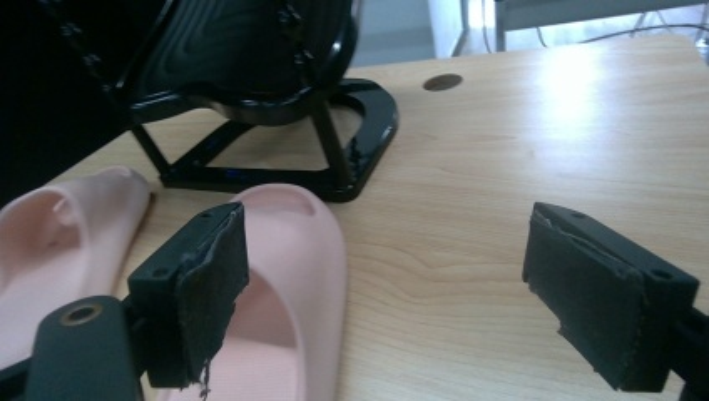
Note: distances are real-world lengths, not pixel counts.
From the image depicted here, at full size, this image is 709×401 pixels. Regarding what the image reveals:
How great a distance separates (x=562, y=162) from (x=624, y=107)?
0.326ft

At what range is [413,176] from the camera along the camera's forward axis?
0.322 m

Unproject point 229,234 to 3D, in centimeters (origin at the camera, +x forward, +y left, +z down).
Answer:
(8.6, 2.9, 0.8)

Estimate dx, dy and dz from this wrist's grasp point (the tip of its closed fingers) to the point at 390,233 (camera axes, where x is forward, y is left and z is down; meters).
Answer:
(0.164, -0.019, 0.018)

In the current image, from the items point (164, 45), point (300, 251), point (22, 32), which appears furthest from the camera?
point (22, 32)

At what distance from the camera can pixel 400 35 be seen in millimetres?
1911

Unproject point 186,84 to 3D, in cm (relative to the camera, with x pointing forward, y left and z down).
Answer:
(32.7, 15.1, -10.5)

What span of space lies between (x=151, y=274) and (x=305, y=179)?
282 mm

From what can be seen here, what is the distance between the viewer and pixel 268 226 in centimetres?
21.8

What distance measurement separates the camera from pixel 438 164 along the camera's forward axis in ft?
1.069

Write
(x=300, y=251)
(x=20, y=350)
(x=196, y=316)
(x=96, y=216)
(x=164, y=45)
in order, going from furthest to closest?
(x=164, y=45), (x=96, y=216), (x=20, y=350), (x=300, y=251), (x=196, y=316)

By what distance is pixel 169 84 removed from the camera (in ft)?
1.139

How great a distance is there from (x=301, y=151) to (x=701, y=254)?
341 millimetres

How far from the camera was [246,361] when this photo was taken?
8.71 inches

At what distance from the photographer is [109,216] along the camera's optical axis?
333 millimetres

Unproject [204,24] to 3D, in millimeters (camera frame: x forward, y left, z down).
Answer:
(385, 159, -187)

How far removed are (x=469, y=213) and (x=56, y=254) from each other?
36.6cm

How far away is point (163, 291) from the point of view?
64 mm

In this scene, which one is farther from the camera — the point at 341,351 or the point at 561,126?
the point at 561,126

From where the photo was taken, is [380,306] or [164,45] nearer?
[380,306]

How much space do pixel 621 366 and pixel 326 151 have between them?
0.828 feet

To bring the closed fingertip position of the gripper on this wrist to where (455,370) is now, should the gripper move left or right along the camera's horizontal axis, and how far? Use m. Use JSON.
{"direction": "right", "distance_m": 0.044}

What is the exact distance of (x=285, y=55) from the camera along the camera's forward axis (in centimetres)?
29.5

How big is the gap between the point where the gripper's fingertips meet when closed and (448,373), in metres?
0.118

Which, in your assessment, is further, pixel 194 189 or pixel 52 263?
pixel 194 189

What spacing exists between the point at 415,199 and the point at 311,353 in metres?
0.159

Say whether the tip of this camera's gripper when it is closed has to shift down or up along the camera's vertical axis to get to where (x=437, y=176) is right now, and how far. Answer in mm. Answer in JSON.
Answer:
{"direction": "up", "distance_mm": 27}
